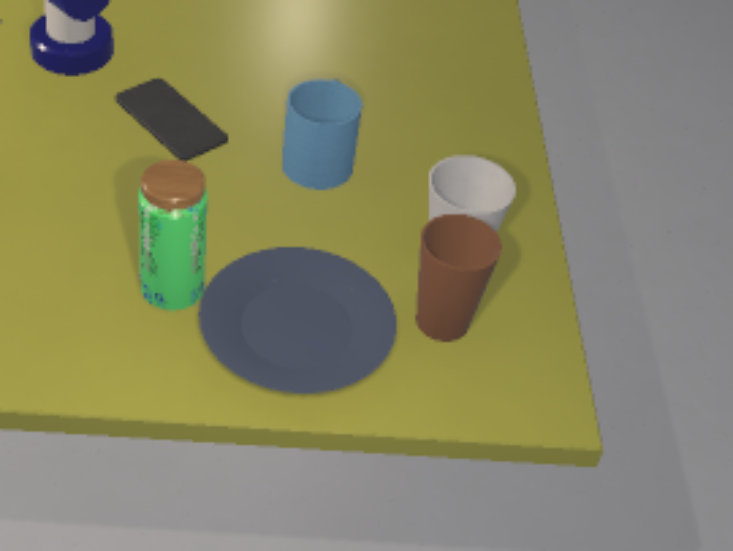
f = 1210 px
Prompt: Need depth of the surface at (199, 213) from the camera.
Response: 4 feet

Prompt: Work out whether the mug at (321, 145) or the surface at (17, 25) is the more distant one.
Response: the surface at (17, 25)

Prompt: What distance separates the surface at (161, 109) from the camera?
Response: 5 feet

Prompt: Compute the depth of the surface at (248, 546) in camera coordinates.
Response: 6 feet

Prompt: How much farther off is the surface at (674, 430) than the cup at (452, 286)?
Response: 3 feet

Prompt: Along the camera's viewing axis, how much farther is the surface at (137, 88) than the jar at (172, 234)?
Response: 1 foot

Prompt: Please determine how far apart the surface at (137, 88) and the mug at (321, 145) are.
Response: 1 foot

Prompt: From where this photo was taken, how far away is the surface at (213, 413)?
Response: 4 feet

